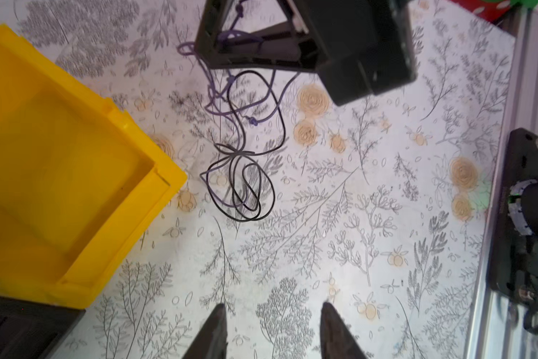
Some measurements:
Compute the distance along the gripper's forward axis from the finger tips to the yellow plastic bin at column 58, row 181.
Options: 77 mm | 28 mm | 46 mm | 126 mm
126 mm

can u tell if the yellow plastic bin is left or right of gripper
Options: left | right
left

